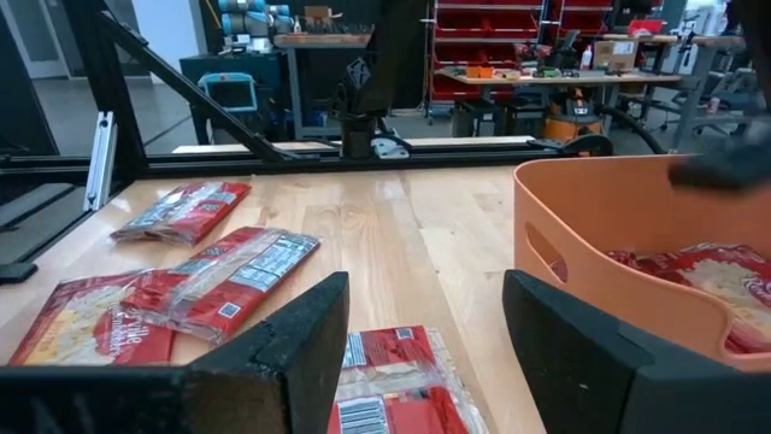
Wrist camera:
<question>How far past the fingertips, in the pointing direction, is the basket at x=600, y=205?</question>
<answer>22.7 cm</answer>
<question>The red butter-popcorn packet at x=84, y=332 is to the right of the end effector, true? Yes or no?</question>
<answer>no</answer>
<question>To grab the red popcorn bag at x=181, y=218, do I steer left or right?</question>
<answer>left</answer>
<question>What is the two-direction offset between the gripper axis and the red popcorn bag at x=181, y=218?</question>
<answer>left: 25.1 cm / down: 10.3 cm</answer>
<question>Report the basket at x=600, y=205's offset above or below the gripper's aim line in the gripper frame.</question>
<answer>down: 5.3 cm</answer>
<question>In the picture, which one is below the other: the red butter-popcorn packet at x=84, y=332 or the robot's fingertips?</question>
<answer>the red butter-popcorn packet at x=84, y=332</answer>
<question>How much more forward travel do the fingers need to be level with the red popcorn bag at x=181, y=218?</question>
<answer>32.7 cm</answer>
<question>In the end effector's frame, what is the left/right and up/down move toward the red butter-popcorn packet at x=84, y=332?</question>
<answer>left: 23.8 cm / down: 12.6 cm</answer>
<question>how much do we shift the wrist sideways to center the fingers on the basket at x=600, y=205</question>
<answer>right: 17.6 cm</answer>
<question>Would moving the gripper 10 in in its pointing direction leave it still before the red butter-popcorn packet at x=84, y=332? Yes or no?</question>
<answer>no</answer>
